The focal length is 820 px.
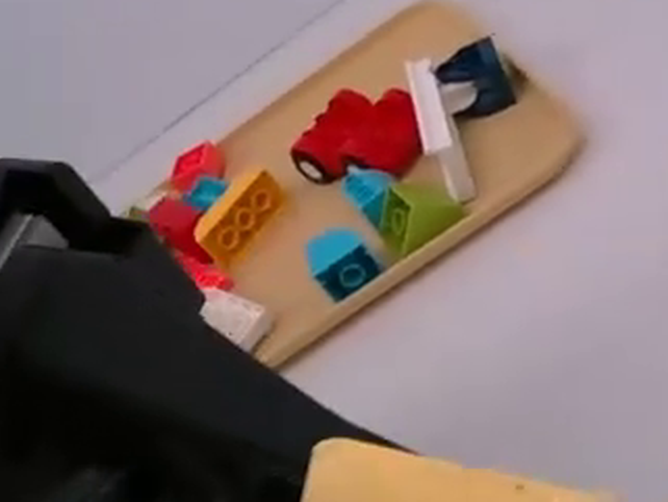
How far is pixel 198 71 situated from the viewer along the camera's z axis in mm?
733

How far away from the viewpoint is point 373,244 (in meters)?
0.46

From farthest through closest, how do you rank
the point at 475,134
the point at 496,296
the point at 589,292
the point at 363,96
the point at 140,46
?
the point at 140,46
the point at 363,96
the point at 475,134
the point at 496,296
the point at 589,292

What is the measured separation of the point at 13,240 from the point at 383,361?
0.27m

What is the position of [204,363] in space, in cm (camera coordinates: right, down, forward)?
(-1.8, 1.5, 11.5)

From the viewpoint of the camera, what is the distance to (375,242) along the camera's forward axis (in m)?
0.46

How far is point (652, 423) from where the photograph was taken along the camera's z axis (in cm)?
29.1

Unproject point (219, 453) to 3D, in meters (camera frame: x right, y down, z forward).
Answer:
(-0.014, 0.026, 0.107)

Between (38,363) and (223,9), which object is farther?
(223,9)

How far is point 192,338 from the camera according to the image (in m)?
0.12

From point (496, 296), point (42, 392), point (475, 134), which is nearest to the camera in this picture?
point (42, 392)

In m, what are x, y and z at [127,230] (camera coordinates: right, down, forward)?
(-0.039, -0.004, 0.157)

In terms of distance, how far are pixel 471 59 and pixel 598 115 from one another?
82 mm

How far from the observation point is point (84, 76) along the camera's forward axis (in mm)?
708

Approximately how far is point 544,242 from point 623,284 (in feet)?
0.17

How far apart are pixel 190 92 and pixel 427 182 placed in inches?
13.77

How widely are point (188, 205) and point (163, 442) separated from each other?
0.47 metres

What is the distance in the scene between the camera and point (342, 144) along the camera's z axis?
1.629 ft

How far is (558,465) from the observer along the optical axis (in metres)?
0.30

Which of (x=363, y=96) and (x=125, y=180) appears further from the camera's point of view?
(x=125, y=180)

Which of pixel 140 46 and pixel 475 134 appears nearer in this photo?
pixel 475 134

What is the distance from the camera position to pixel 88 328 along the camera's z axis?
0.387ft
